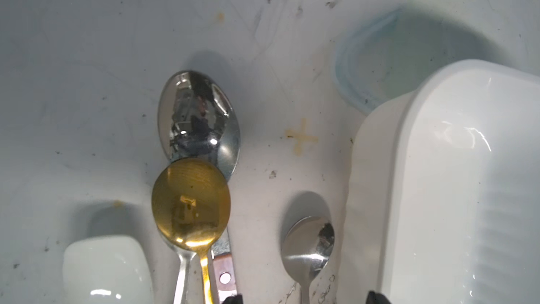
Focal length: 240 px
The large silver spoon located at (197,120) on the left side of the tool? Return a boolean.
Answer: true
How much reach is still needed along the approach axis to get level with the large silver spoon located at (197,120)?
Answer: roughly 54 mm
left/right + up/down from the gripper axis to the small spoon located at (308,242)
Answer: right by 1 mm / down by 24 mm
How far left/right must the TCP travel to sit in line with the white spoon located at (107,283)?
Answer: left by 102 mm
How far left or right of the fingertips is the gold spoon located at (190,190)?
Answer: left by 62 mm
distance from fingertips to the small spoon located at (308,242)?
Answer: roughly 54 mm
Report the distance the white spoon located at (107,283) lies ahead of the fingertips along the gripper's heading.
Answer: roughly 21 mm
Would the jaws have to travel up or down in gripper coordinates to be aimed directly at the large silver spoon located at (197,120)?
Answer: up
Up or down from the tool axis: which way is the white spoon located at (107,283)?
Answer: down
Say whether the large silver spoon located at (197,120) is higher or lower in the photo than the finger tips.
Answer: higher
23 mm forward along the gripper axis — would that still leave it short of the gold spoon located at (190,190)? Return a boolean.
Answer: true
